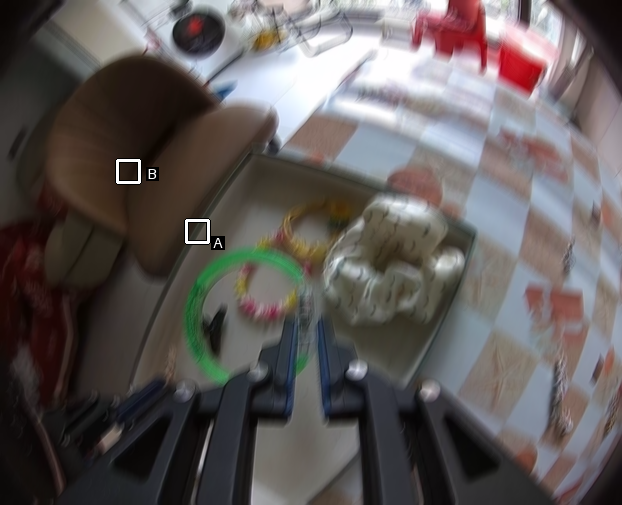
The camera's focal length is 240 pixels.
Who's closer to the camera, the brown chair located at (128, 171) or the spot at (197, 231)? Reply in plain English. In the comparison between the brown chair located at (128, 171) and the spot at (197, 231), the closer to the camera is the spot at (197, 231).
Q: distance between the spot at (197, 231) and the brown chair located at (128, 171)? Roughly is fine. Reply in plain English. In the real scene, the spot at (197, 231) and the brown chair located at (128, 171) are separated by 67 cm, point to point.
